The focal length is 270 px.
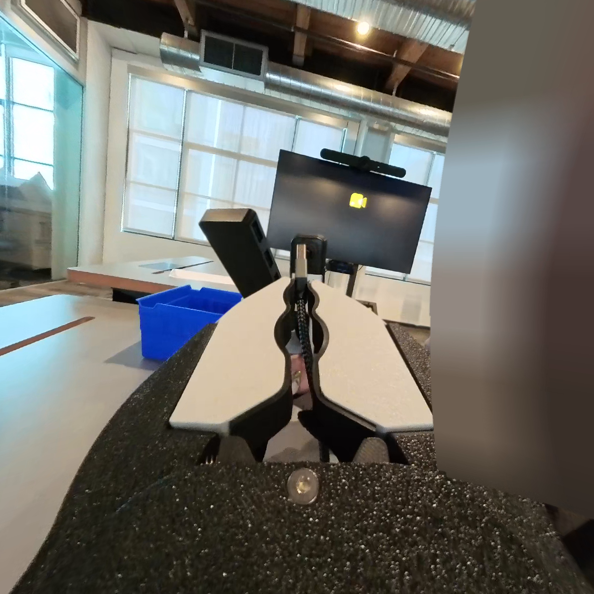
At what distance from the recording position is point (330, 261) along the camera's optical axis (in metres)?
2.932

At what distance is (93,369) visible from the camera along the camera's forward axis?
0.407m

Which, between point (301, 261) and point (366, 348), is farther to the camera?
point (301, 261)

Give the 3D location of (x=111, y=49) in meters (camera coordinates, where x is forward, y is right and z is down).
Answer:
(3.546, -2.333, -3.115)

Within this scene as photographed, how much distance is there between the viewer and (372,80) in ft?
11.798

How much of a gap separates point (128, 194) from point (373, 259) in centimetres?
357.2

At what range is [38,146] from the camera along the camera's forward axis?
11.682 ft

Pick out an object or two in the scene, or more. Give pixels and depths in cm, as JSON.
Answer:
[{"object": "stand", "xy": [351, 284], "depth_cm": 303.0}]

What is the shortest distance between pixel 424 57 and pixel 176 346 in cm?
419.6

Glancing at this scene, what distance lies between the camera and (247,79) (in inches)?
119.26

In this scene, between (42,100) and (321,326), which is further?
(42,100)

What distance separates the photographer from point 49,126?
353.4 cm

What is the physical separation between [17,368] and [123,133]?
451.9 cm

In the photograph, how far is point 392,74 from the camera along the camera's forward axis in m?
3.234

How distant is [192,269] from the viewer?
1.184m

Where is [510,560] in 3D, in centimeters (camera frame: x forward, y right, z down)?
(3.8, 3.2, 4.0)

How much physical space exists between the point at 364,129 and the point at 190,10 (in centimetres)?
230.4

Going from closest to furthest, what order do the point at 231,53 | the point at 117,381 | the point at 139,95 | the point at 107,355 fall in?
the point at 117,381
the point at 107,355
the point at 231,53
the point at 139,95
